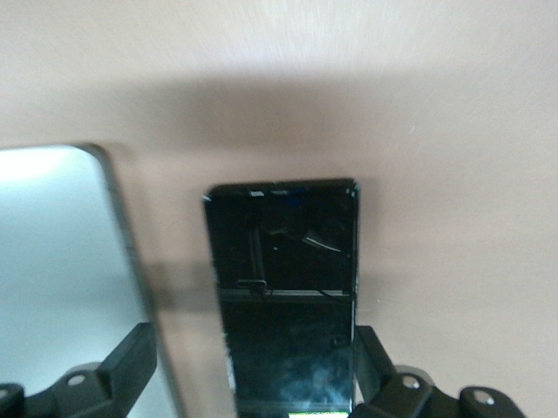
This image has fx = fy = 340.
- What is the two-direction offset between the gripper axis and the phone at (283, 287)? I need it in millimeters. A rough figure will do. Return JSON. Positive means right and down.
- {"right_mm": 12, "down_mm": -25}
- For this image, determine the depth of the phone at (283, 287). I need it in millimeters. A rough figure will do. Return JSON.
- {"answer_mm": 155}
